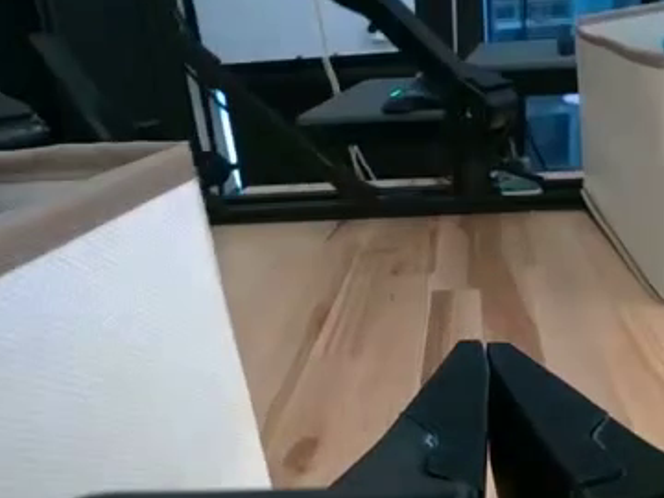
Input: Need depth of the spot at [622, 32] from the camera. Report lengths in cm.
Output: Approx. 63.3 centimetres.
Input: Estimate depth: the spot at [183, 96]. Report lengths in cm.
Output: Approx. 77.7 centimetres.
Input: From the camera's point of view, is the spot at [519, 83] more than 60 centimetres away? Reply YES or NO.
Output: YES.
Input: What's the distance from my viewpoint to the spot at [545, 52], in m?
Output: Approx. 1.163 metres.
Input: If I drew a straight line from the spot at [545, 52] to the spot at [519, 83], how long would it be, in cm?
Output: Approx. 15.1 centimetres.
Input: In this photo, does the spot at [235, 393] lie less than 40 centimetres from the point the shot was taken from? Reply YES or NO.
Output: YES.
